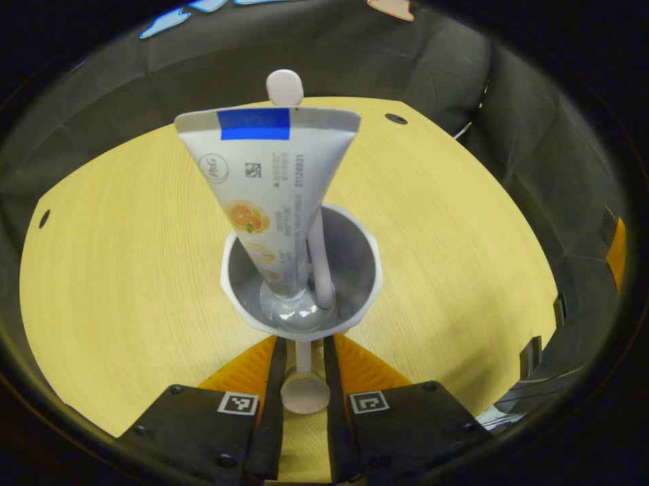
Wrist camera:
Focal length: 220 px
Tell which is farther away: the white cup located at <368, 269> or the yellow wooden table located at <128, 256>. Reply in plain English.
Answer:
Seen from the camera, of the white cup located at <368, 269> and the yellow wooden table located at <128, 256> the further one is the yellow wooden table.
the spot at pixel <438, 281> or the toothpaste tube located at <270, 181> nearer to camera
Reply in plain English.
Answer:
In this photo, of the spot at pixel <438, 281> and the toothpaste tube located at <270, 181>, the one closer to the camera is the toothpaste tube located at <270, 181>.
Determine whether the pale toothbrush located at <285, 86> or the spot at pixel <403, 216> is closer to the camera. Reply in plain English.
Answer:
Depth-wise, of the pale toothbrush located at <285, 86> and the spot at pixel <403, 216>, the nearer is the pale toothbrush located at <285, 86>.
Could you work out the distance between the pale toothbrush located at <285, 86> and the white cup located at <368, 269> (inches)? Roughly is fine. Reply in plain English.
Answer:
The white cup located at <368, 269> lies at a distance from the pale toothbrush located at <285, 86> of about 4 inches.
